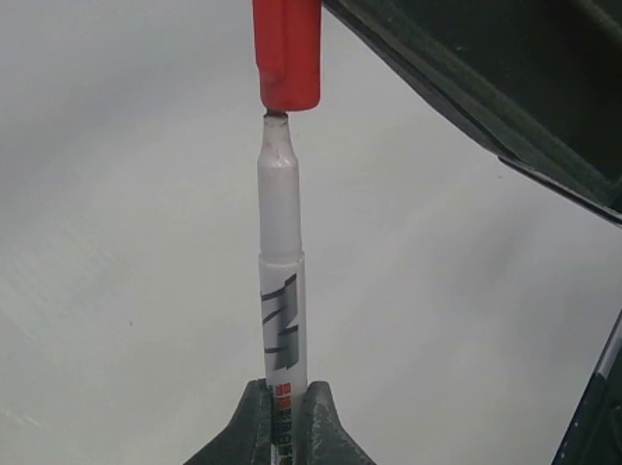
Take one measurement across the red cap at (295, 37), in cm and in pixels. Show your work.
Actual size ≈ 1.1 cm
Edges: (255, 37), (319, 37)
Size in the image = 319 - 255 = 64 px
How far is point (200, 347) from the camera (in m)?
0.296
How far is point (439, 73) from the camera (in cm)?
9.3
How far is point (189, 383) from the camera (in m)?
0.286
